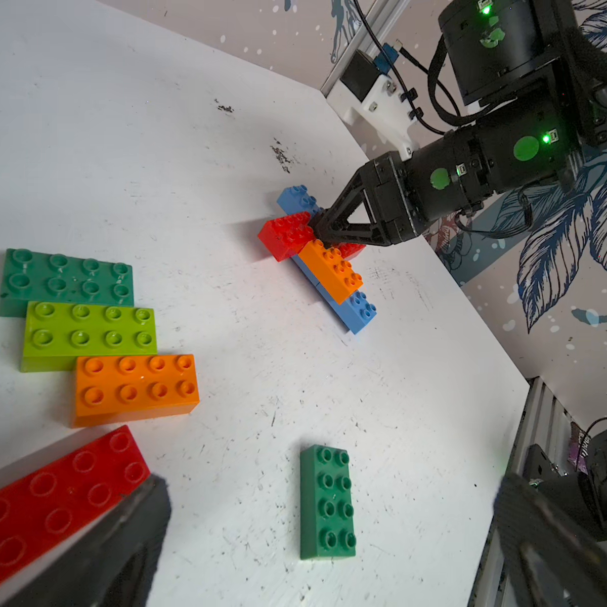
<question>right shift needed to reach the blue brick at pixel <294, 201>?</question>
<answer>No.</answer>
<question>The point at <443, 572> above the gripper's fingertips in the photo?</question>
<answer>No.</answer>
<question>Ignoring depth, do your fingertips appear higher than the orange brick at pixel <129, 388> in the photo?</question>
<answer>No.</answer>
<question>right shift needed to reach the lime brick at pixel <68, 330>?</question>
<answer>No.</answer>
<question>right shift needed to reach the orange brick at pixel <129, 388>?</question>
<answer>No.</answer>
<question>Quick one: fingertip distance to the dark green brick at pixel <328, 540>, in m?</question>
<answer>The dark green brick at pixel <328, 540> sits 0.160 m from the gripper's fingertips.</answer>
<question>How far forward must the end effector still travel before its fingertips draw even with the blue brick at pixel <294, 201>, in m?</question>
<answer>Along where the gripper points, the separation between its tips and the blue brick at pixel <294, 201> is 0.310 m.</answer>
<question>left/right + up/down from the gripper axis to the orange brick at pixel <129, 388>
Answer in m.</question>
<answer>Aligning the claw with the orange brick at pixel <129, 388> in the end effector's frame takes 0.115 m left and 0.043 m down.</answer>
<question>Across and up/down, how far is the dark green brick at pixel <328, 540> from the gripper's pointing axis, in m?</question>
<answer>Aligning the claw with the dark green brick at pixel <328, 540> in the end effector's frame takes 0.002 m left and 0.144 m down.</answer>
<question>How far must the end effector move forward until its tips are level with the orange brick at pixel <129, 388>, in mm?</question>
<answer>The along-axis distance from the fingertips to the orange brick at pixel <129, 388> works out to 88 mm.</answer>
